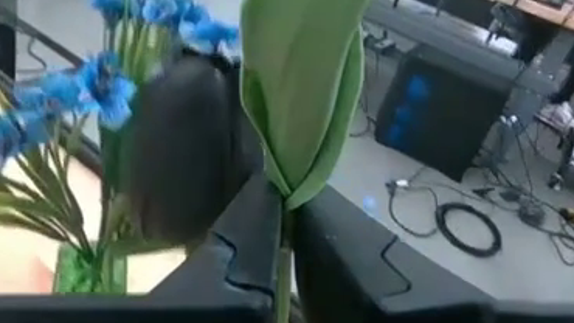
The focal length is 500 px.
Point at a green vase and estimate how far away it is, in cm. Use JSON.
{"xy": [81, 277], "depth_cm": 35.9}
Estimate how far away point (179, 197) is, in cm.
24.8
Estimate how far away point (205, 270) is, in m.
0.063
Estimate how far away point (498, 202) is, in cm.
226.1
